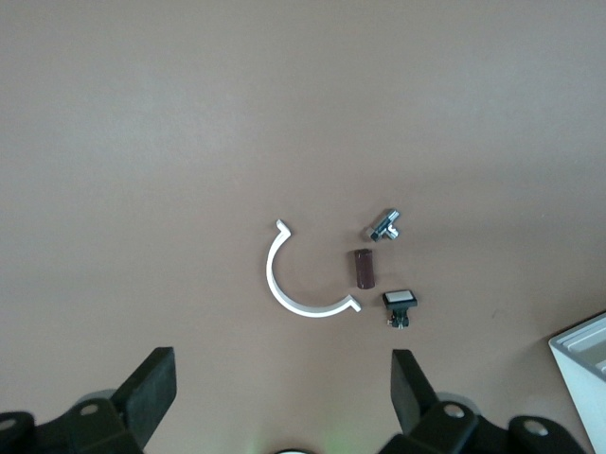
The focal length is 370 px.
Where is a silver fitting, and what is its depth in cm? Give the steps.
Position in the image: (383, 227)
Opposite edges: (380, 220), (396, 238)
Span in the image = √((396 − 380)² + (238 − 220)²) = 24 px
True span ≈ 4.0 cm
Distance = focal length × true span ÷ span in the image = 370 × 4.0 ÷ 24 = 61.7 cm
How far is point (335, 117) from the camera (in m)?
0.561
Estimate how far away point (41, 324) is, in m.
0.622
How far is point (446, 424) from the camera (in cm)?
9.9
